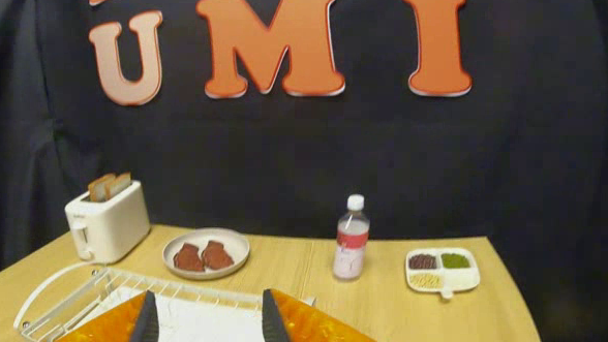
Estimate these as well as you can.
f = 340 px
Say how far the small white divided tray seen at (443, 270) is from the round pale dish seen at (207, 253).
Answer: 49.2 cm
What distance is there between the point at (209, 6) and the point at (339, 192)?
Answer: 61.9 cm
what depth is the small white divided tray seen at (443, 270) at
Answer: 60.2 cm
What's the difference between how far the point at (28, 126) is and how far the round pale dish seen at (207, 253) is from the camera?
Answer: 16.2 cm
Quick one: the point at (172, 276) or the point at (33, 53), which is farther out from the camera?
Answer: the point at (33, 53)
